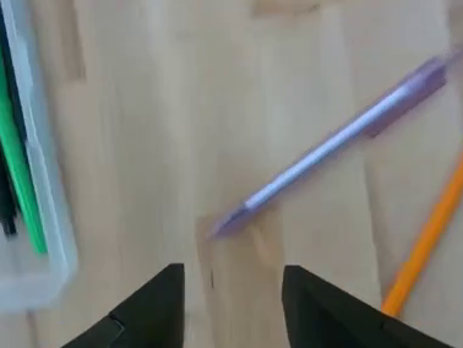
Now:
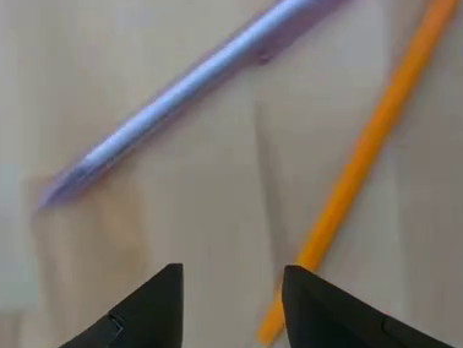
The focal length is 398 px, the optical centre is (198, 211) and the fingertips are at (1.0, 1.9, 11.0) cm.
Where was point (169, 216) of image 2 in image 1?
[302, 246]
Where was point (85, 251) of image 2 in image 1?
[239, 272]
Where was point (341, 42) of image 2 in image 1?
[429, 121]
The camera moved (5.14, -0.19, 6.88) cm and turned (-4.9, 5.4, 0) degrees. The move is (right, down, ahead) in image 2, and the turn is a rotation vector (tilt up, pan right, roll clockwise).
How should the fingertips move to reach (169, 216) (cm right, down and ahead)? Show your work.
Same point in image 1: (302, 246)
Lens distortion: small
Corrected for the turn = (302, 246) rotated by (4.9, -5.4, 0) degrees = (262, 211)
Parallax in x = 262 − 169 = 93 px
Pixels from centre = 262 − 198 = 64 px
Depth = (focal length × move right − pixels from centre × move ahead) ÷ parallax = (398 × 5.14 − 64 × 6.88) ÷ 93 = (2045.72 − 440.32) ÷ 93 = 1605.4 ÷ 93 = 17.3 cm
Right of the camera = (x − centre x) × depth ÷ focal length = (169 − 198) × 17.3 ÷ 398 = -1.3 cm
Down from the camera = (y − centre y) × depth ÷ focal length = (216 − 211) × 17.3 ÷ 398 = 0.2 cm
Offset = (right, down, depth) − fingertips = (-1.3, 0.2, 17.3) − (1.0, 1.9, 11.0) = (-2.3, -1.7, 6.3) cm
Is that point where the fingertips would close? no
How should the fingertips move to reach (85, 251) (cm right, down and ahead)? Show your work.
Same point in image 1: (239, 272)
Lens distortion: small
Corrected for the turn = (239, 272) rotated by (4.9, -5.4, 0) degrees = (201, 237)
Parallax in x = 201 − 85 = 116 px
Pixels from centre = 201 − 198 = 3 px
Depth = (focal length × move right − pixels from centre × move ahead) ÷ parallax = (398 × 5.14 − 3 × 6.88) ÷ 116 = (2045.72 − 20.64) ÷ 116 = 2025.08 ÷ 116 = 17.5 cm
Right of the camera = (x − centre x) × depth ÷ focal length = (85 − 198) × 17.5 ÷ 398 = -5.0 cm
Down from the camera = (y − centre y) × depth ÷ focal length = (251 − 211) × 17.5 ÷ 398 = 1.8 cm
Offset = (right, down, depth) − fingertips = (-5.0, 1.8, 17.5) − (1.0, 1.9, 11.0) = (-6.0, -0.1, 6.5) cm
Is that point where the fingertips would close? no
